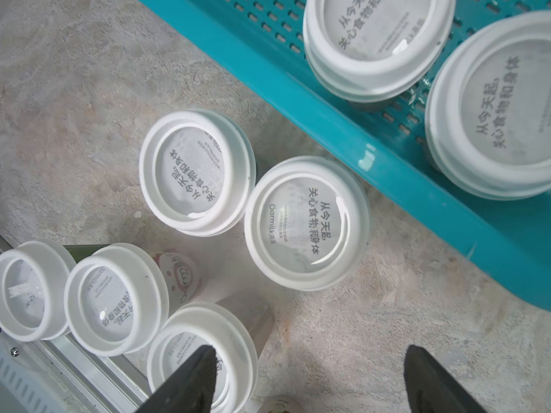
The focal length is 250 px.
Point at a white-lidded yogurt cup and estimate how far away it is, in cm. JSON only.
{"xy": [307, 220], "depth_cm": 14.4}
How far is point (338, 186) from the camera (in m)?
0.131
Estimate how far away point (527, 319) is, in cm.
18.1
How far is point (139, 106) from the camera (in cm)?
24.8
